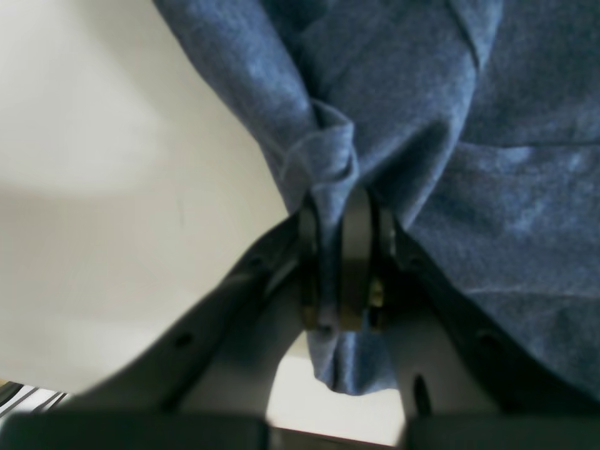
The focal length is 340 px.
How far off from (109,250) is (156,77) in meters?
0.09

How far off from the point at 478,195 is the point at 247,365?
0.319ft

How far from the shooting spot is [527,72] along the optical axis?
0.352ft

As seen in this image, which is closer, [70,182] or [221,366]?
[221,366]

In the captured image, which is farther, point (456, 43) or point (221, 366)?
point (456, 43)

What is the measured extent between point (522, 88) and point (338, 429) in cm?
16.8

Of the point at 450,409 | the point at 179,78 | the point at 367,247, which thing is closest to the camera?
the point at 450,409

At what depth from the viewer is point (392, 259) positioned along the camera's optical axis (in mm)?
83

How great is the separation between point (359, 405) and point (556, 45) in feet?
0.54

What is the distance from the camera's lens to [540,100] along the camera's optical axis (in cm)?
10.7

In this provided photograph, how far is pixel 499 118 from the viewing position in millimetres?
113

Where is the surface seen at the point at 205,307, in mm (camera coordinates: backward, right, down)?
(-72, -19, 17)

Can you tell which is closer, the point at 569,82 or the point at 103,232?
the point at 569,82

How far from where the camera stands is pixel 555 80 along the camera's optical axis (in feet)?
0.34

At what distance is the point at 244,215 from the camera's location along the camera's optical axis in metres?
0.15

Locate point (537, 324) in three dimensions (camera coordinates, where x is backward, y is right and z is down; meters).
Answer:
(-0.128, 0.098, 0.041)

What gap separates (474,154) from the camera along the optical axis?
4.48 inches

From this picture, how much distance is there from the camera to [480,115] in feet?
0.37

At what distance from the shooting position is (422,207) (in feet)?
0.41

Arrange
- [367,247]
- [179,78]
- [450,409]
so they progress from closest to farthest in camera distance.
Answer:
1. [450,409]
2. [367,247]
3. [179,78]

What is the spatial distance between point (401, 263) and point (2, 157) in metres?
0.21

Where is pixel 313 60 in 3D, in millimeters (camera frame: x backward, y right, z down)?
(-118, 5, -57)

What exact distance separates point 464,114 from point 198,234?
123 millimetres
